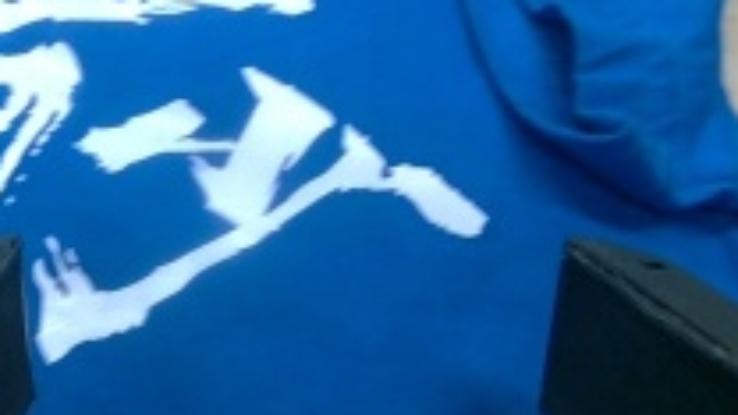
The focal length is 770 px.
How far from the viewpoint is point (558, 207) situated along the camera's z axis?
13.9 cm

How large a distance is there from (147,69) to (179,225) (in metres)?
0.04

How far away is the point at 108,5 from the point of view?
0.488 ft

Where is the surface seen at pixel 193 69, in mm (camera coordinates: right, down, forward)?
(-33, -26, 143)

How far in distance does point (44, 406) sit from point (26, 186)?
3.9 centimetres

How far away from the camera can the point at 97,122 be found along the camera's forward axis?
0.432ft

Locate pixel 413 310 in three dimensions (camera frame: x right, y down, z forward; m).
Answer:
(0.006, 0.016, 0.122)

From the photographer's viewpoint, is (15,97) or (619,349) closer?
(619,349)

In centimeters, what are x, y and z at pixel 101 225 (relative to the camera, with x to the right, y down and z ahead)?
(-4.3, 0.3, 12.0)

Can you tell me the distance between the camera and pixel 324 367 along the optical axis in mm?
114

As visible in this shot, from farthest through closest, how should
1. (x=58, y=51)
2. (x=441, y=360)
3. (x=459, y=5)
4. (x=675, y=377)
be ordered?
(x=459, y=5), (x=58, y=51), (x=441, y=360), (x=675, y=377)

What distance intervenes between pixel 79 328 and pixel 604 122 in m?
0.09

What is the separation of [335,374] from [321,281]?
15 millimetres

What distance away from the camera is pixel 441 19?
16.1 cm

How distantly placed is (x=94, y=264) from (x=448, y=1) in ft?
0.30

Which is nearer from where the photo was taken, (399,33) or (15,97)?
(15,97)

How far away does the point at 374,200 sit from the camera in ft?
0.44

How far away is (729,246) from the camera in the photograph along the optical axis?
140 millimetres

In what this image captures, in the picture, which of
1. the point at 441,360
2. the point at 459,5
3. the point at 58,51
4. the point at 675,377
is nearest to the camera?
the point at 675,377

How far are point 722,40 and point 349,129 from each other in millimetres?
75

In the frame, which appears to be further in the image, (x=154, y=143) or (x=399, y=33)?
(x=399, y=33)

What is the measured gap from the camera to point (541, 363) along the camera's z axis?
0.12 meters

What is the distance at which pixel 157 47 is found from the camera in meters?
0.14
